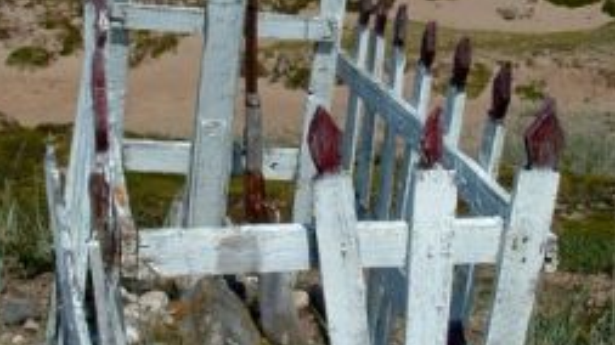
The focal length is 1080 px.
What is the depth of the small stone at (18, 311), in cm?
508.2
